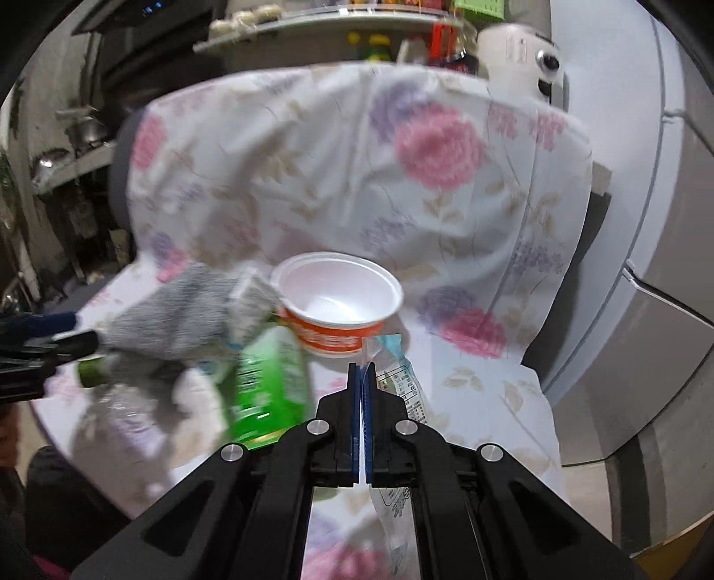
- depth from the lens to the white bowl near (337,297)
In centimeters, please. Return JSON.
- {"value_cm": 38.9}
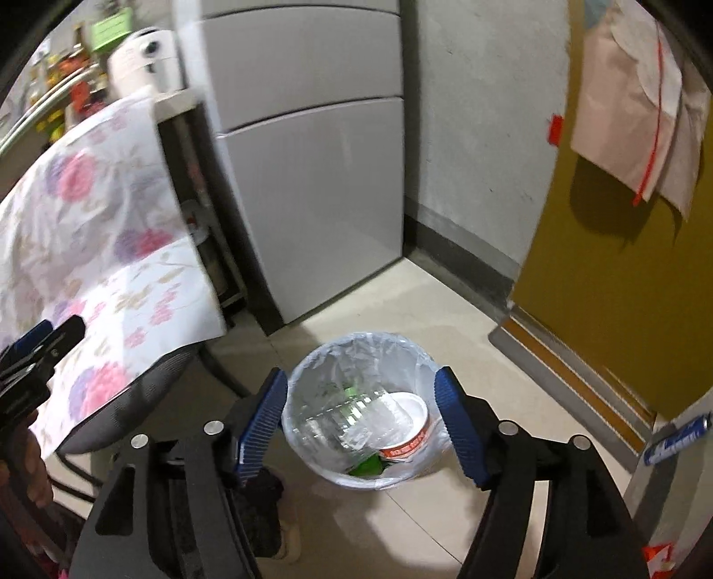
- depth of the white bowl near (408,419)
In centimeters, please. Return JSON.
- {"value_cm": 52.1}
